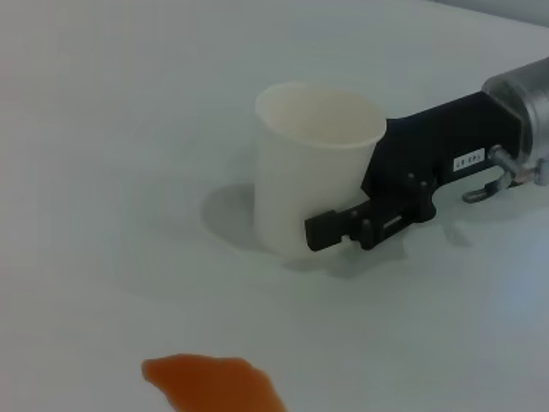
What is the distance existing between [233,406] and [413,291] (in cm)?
14.3

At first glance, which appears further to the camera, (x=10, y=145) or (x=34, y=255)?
(x=10, y=145)

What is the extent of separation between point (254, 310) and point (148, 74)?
0.268 metres

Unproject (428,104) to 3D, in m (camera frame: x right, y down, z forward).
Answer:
(0.120, -0.079, 0.701)

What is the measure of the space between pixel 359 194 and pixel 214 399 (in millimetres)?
141

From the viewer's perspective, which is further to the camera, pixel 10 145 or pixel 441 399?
pixel 10 145

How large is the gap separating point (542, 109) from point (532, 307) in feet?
0.368

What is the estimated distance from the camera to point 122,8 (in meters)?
0.761

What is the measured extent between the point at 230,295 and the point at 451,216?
0.175 m

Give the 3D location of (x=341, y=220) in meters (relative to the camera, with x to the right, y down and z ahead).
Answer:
(0.036, 0.008, 0.473)

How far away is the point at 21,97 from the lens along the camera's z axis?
609mm

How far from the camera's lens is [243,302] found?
18.38 inches

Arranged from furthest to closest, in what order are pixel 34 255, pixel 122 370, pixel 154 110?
1. pixel 154 110
2. pixel 34 255
3. pixel 122 370

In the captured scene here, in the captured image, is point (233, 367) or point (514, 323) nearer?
point (233, 367)

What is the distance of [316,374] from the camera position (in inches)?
16.93

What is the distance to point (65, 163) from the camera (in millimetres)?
550

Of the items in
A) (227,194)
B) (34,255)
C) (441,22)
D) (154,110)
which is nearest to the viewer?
(34,255)

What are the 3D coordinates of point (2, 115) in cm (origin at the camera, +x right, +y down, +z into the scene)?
(-17.6, -5.8, 58.7)

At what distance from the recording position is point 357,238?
47.9cm

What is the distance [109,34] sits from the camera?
0.713 meters

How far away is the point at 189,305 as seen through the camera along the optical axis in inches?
18.03

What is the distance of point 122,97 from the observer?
0.631 m

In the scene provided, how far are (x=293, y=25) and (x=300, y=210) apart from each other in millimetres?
360
